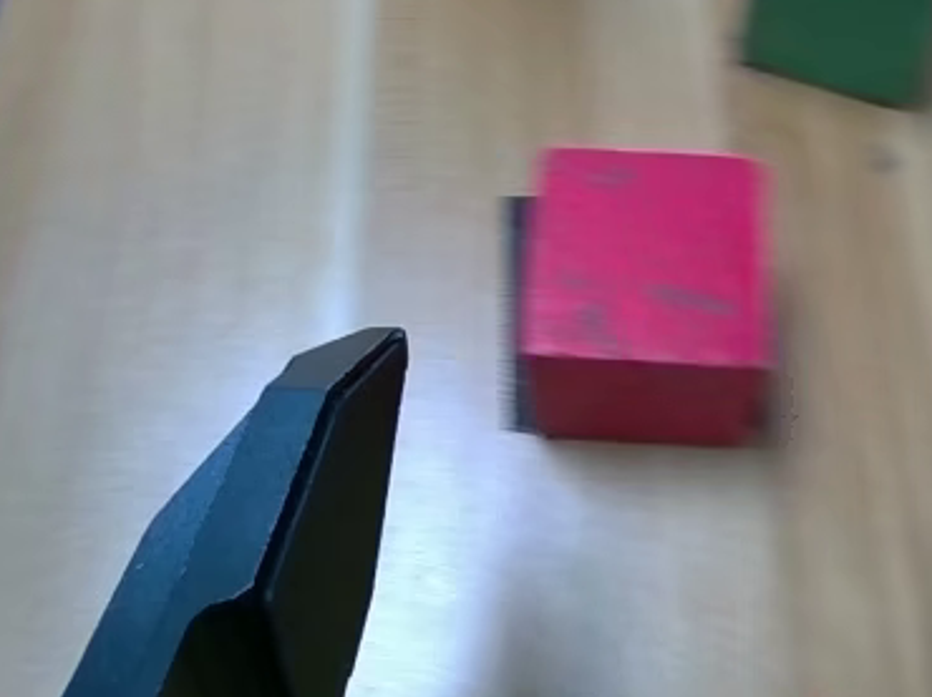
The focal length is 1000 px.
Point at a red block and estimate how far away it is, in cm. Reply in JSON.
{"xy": [648, 343], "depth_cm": 15.5}
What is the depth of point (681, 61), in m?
0.23
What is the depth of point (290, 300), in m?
0.20
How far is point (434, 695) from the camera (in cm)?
16.8
